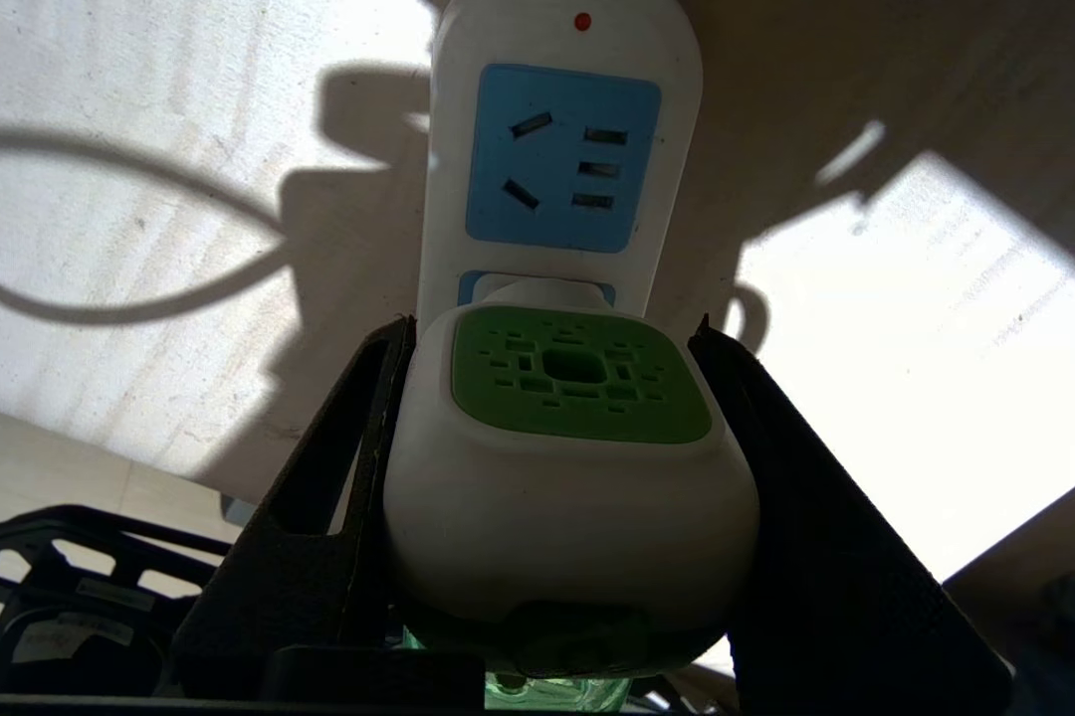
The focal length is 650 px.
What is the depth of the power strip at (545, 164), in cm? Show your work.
True size ~ 4.5 cm
Edge pixels: (430, 157), (681, 173)
Size in pixels = sqrt((681 - 430)**2 + (173 - 157)**2) = 252 px
Depth = focal length * true size / size in pixels = 650 * 4.5 / 252 = 11.6 cm
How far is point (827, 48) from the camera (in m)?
0.15
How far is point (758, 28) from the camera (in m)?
0.15
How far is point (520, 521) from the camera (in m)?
0.07
